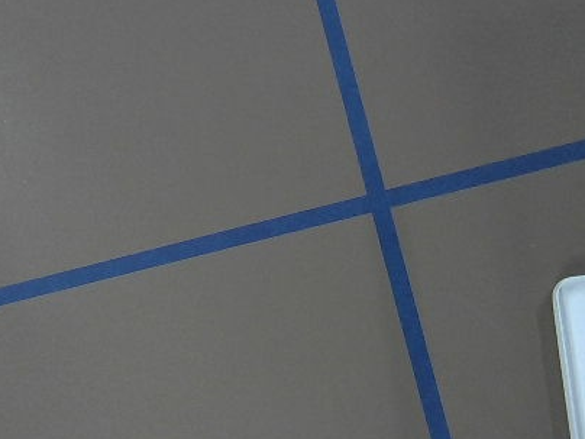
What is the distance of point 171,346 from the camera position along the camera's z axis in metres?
0.37

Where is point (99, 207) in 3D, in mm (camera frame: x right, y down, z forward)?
(-111, -7, 380)

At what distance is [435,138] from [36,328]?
0.25 metres

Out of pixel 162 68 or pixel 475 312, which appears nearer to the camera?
pixel 475 312

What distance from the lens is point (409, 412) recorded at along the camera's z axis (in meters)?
0.36

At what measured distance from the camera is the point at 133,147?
38.2 cm

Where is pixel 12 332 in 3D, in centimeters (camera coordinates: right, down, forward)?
(-16.1, 6.5, 37.6)

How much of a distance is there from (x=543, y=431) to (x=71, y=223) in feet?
0.91

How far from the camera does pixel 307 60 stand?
0.38 metres

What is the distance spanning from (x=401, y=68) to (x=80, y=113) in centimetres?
18.4

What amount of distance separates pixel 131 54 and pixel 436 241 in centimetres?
20.3

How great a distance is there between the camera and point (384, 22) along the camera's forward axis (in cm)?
38.0

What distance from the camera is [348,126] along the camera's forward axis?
1.230ft

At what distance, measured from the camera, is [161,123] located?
383mm

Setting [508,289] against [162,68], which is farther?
[162,68]

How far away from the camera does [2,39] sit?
396mm

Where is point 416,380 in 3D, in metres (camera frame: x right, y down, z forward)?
(0.065, 0.085, 0.358)

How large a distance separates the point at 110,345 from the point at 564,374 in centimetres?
24.1

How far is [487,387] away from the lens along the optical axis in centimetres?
35.5

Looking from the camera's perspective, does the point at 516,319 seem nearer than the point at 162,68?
Yes

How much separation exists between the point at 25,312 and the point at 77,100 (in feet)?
0.41
